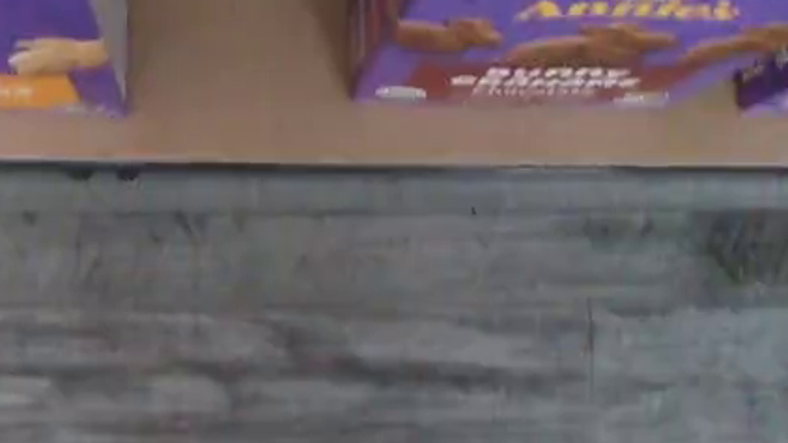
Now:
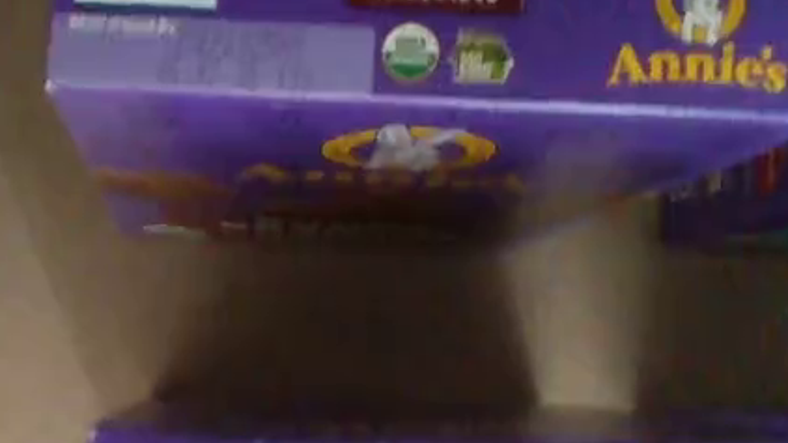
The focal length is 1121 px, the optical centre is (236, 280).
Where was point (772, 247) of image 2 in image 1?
out of view
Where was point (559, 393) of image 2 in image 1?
out of view
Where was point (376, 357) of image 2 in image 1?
out of view
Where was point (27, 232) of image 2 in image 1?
out of view
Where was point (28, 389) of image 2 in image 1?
out of view
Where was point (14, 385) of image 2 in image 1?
out of view
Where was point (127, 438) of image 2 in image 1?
out of view
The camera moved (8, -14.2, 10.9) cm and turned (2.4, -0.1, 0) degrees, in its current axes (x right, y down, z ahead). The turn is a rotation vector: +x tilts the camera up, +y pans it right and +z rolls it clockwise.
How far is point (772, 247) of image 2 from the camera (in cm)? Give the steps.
In image 1: out of view, so can't triangulate
Estimated depth: about 38.1 cm
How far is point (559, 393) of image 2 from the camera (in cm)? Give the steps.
In image 1: out of view, so can't triangulate
Estimated depth: about 39.3 cm
